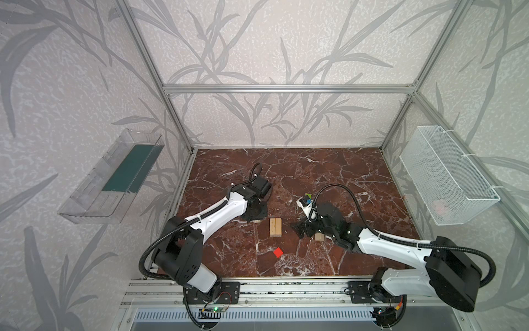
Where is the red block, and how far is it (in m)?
(278, 252), 0.849 m
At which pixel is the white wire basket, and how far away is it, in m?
(458, 197), 0.619 m
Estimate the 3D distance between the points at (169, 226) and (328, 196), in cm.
76.0
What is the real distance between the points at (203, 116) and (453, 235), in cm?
125.7
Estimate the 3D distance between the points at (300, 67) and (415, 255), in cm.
82.0
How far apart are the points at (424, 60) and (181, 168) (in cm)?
134.0
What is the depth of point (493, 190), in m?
0.609
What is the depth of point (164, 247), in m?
0.452
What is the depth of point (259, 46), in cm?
84.7
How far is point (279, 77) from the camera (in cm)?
94.9
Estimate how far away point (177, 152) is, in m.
1.155
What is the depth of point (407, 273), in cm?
56.6
